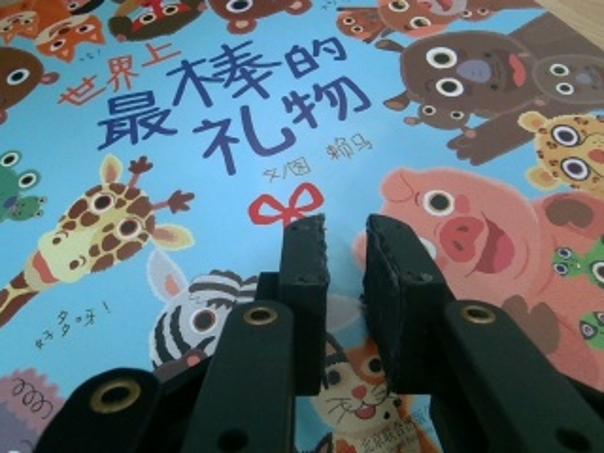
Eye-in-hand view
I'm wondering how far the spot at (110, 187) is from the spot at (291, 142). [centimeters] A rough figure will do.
Roughly 6cm

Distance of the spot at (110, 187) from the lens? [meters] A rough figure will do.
Roughly 0.14m

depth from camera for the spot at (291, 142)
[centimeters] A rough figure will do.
Roughly 14cm

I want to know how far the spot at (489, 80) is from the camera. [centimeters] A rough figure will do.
Roughly 15cm

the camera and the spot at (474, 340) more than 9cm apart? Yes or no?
No

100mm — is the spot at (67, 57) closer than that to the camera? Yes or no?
No

